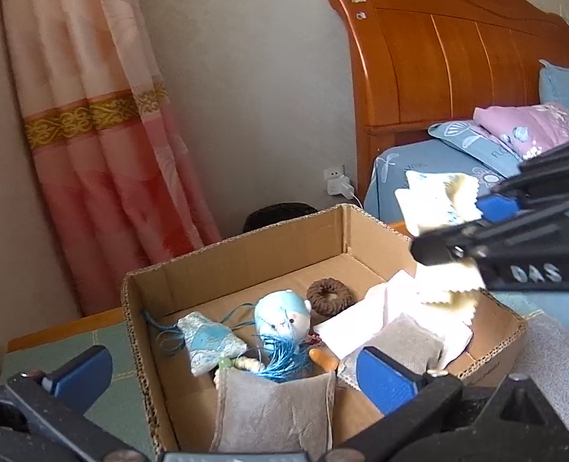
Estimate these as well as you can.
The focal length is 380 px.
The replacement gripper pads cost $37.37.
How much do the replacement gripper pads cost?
The replacement gripper pads cost $37.37.
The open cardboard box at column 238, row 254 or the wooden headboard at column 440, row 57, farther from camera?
the wooden headboard
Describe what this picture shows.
Robot grippers are around an open box of small soft items in a bedroom, with one gripper holding a piece of pale patterned fabric, and a pink curtain and a bed in the background.
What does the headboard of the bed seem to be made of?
It seems to be made of wood.
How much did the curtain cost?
I can't tell the curtain's cost from the photo.
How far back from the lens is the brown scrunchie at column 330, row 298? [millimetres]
about 357 millimetres
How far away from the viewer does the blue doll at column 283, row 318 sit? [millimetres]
about 286 millimetres
